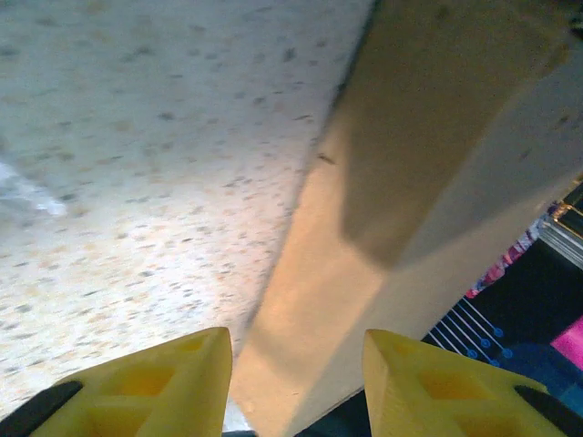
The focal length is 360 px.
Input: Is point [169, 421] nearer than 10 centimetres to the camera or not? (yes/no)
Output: Yes.
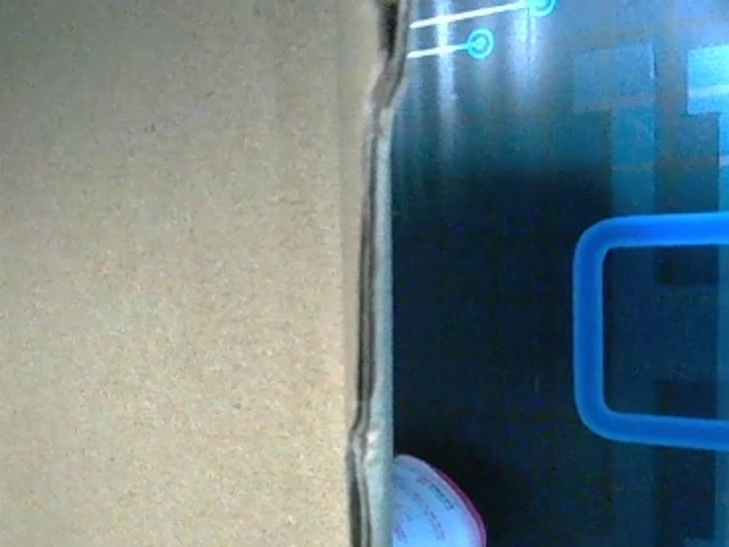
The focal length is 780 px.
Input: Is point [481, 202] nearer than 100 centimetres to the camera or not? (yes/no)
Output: Yes.
